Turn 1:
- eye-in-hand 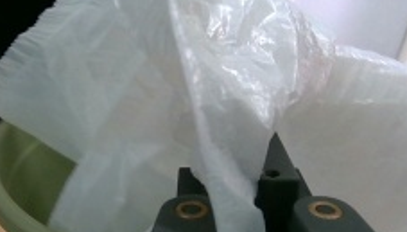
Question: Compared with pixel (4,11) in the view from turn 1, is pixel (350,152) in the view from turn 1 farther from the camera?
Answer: No.

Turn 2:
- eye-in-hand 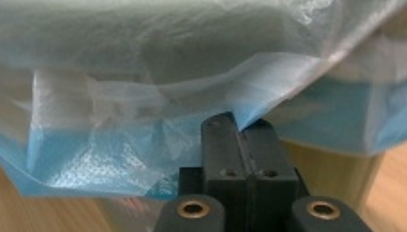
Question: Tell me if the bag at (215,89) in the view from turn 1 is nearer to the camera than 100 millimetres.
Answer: Yes.

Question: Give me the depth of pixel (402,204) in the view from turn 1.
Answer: ~166 millimetres.

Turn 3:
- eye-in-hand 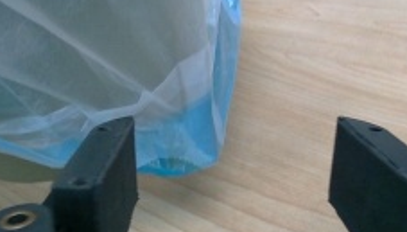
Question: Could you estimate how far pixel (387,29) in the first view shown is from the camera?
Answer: ~1665 millimetres.

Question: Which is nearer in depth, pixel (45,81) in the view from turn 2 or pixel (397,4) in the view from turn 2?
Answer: Pixel (397,4) in the view from turn 2.

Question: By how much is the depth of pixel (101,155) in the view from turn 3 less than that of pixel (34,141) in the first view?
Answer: 202 millimetres.

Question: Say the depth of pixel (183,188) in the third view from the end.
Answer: ~91 millimetres.

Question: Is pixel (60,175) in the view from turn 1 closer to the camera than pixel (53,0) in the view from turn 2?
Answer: No.

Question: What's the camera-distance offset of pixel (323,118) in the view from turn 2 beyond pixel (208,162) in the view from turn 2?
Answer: ~55 millimetres.

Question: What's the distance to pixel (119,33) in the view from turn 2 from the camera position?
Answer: ~103 millimetres.

